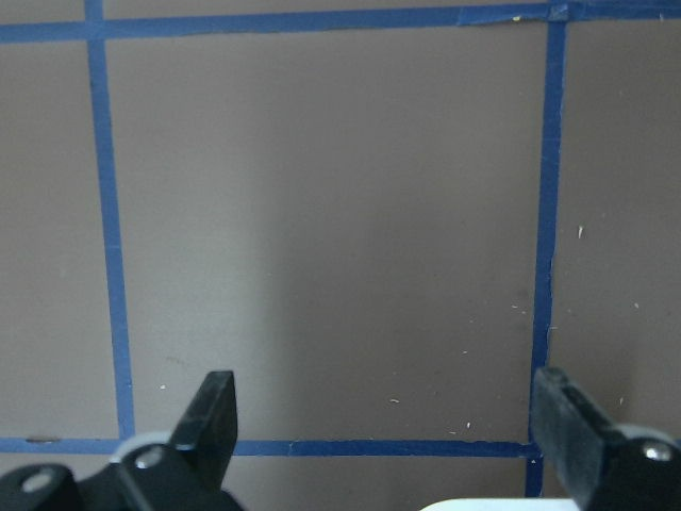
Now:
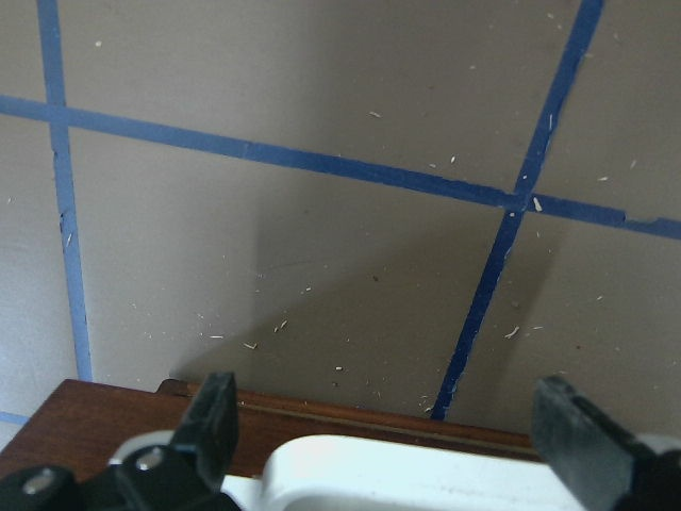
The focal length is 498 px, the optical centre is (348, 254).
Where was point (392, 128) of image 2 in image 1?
[411, 408]
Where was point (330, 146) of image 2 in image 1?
[363, 432]
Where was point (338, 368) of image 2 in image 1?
out of view
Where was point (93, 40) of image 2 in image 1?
[159, 385]
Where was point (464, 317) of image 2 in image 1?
out of view
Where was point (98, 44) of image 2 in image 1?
[163, 386]
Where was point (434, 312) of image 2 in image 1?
out of view
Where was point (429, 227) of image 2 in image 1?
[464, 485]
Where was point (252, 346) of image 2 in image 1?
out of view
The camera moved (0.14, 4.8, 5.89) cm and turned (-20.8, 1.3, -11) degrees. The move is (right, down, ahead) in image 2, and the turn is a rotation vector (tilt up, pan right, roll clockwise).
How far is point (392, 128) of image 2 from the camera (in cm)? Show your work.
Match in image 1: (411, 408)
Lens distortion: small
Corrected for the turn = (411, 408) rotated by (20.8, -1.3, 11) degrees = (385, 231)
Disparity in y = 231 - 128 = 103 px
Pixels from centre = 231 - 254 = -23 px
Depth = (focal length · move down - pixels from centre · move ahead) / disparity = (498 · 4.8 - (-23) · 5.89) / 103 = (2390.4 - (-135.47)) / 103 = 2525.87 / 103 = 24.5 cm
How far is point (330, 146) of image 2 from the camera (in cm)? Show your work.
Match in image 1: (363, 432)
Lens distortion: small
Corrected for the turn = (363, 432) rotated by (20.8, -1.3, 11) degrees = (336, 244)
Disparity in y = 244 - 146 = 98 px
Pixels from centre = 244 - 254 = -10 px
Depth = (focal length · move down - pixels from centre · move ahead) / disparity = (498 · 4.8 - (-10) · 5.89) / 98 = (2390.4 - (-58.9)) / 98 = 2449.3 / 98 = 25.0 cm
